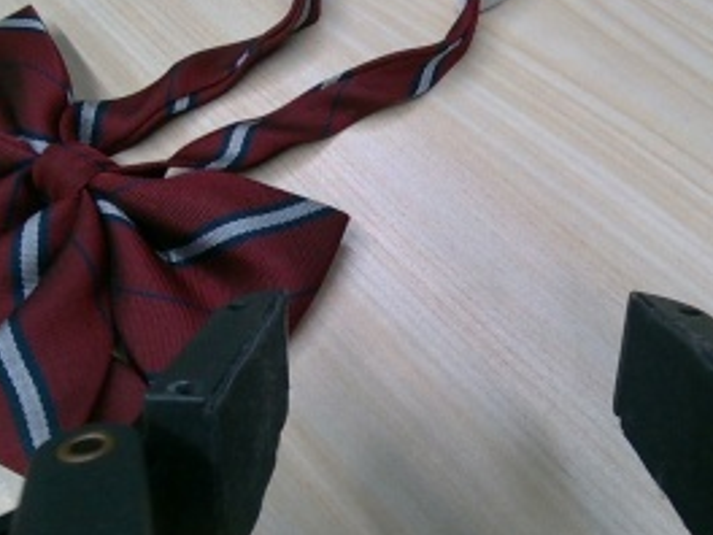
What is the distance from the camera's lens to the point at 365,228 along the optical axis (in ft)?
0.487

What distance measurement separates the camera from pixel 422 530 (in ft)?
0.378

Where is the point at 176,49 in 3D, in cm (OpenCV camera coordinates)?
(-5.3, -6.5, 18.0)

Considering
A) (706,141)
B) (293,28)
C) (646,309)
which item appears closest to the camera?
(646,309)

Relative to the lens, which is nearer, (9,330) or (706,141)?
(9,330)

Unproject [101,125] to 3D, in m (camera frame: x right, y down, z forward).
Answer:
(-0.066, -0.037, 0.159)

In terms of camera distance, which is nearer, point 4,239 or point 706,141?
point 4,239

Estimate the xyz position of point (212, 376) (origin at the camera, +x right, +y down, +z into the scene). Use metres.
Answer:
(-0.017, 0.013, 0.069)

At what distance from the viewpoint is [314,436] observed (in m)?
0.125

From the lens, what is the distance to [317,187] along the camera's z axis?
0.155m

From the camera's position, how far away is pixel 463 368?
130 mm

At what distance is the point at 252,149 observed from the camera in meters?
0.153

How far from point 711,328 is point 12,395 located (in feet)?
0.419

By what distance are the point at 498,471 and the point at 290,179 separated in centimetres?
8.9

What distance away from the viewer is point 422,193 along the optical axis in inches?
6.02

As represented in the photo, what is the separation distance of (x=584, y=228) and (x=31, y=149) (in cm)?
13.7

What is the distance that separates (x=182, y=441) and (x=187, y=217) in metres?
0.078

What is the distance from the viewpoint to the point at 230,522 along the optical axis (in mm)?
69

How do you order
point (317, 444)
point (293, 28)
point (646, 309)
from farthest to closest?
point (293, 28) → point (317, 444) → point (646, 309)

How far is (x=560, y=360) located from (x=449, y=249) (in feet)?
0.123

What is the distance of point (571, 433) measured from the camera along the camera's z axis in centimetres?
12.2

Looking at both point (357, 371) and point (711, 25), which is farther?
point (711, 25)
